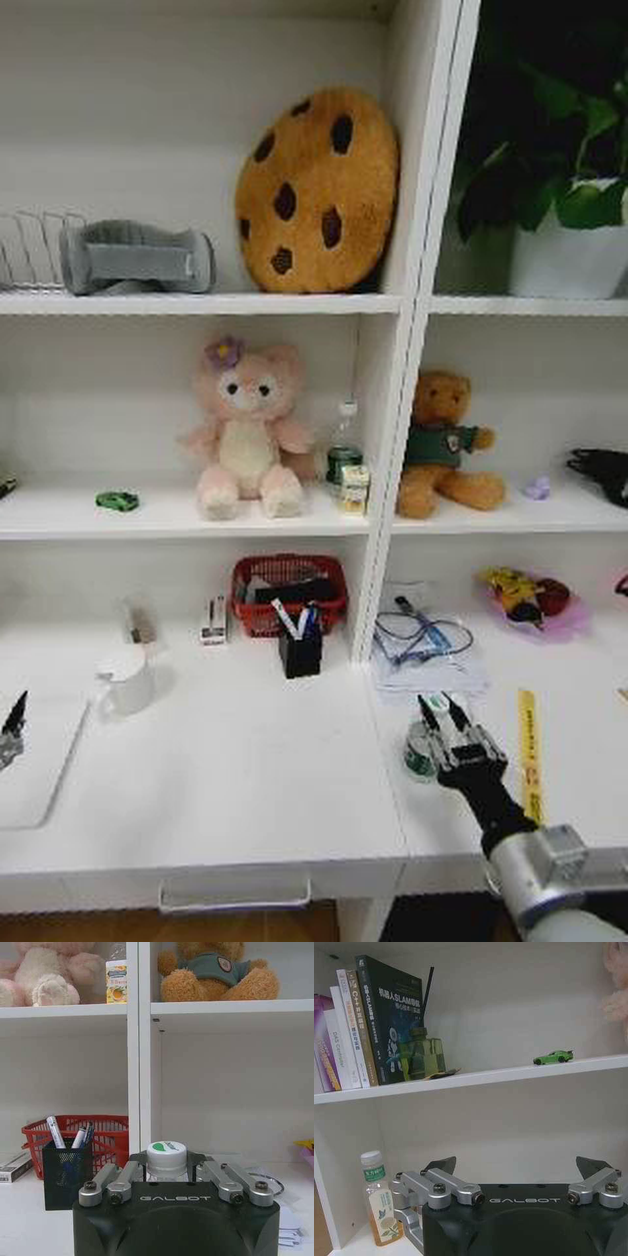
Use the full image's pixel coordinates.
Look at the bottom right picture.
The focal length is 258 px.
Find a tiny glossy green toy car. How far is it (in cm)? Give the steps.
Pixel: (553, 1058)
Edge pixels: (533, 1059), (573, 1054)
Apparent size = √((573 - 533)² + (1059 - 1054)²) = 40 px
Physical size ≈ 8.0 cm
Depth = focal length · physical size / apparent size = 258 · 8.0 / 40 = 51.6 cm
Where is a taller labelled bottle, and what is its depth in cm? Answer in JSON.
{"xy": [381, 1207], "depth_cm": 55.0}
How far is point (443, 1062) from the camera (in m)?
0.62
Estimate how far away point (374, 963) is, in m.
0.52
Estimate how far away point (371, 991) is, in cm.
51.4
